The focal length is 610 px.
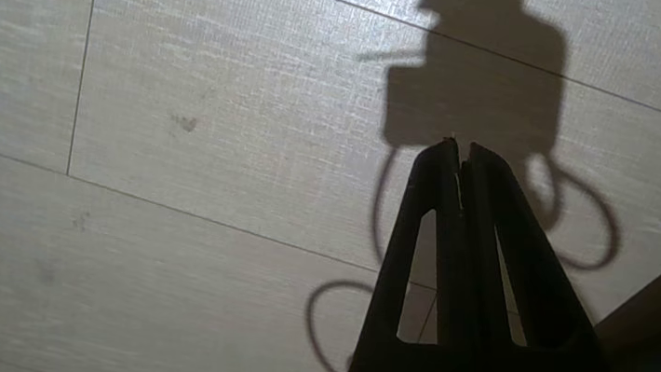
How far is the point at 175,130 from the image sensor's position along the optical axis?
0.491 meters

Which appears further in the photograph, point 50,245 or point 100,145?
point 50,245

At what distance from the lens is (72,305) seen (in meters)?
0.561

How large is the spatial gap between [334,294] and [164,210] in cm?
15.6

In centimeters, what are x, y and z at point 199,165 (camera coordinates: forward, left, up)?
(49.7, 10.1, 1.7)

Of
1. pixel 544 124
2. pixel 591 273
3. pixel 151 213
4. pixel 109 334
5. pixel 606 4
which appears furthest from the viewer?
pixel 109 334

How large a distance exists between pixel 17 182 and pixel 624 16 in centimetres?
49.1

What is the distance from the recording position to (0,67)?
49.5cm

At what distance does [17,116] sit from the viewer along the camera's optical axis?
50.7 centimetres

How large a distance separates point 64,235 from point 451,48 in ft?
1.163

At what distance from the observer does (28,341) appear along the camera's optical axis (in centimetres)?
58.2

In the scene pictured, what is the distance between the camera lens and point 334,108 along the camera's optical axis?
466mm

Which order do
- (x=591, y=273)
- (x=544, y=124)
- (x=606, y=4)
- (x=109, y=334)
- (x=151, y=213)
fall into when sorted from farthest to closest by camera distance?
(x=109, y=334)
(x=151, y=213)
(x=591, y=273)
(x=544, y=124)
(x=606, y=4)

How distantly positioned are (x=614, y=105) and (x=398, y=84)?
16.4 centimetres

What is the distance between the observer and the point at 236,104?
1.562 ft

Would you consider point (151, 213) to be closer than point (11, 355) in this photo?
Yes

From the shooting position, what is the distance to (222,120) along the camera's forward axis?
0.483m

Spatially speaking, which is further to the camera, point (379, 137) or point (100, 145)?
point (100, 145)

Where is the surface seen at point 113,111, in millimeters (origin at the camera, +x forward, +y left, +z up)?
(493, 165, 58)

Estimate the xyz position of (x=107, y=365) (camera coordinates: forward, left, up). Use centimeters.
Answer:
(57.9, 20.0, -16.3)

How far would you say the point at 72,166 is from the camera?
0.514 metres

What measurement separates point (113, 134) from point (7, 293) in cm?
18.7

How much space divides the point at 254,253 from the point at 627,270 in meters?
0.311
